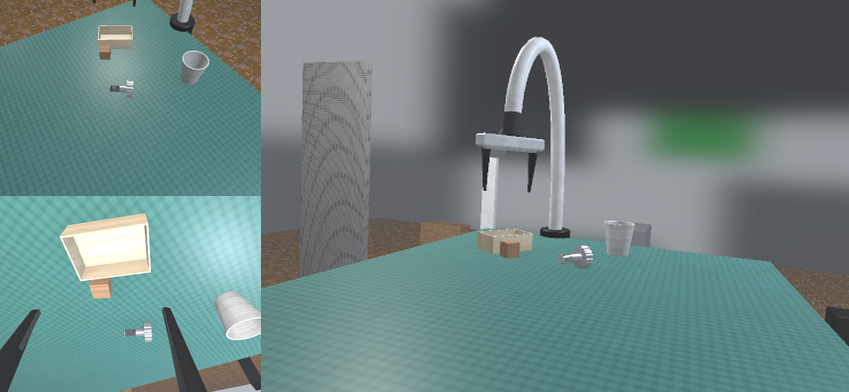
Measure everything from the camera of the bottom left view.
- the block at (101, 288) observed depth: 26 centimetres
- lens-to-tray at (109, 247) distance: 24 centimetres
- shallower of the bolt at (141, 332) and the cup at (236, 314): The cup
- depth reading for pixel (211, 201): 20 centimetres
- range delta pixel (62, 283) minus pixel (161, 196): 9 centimetres
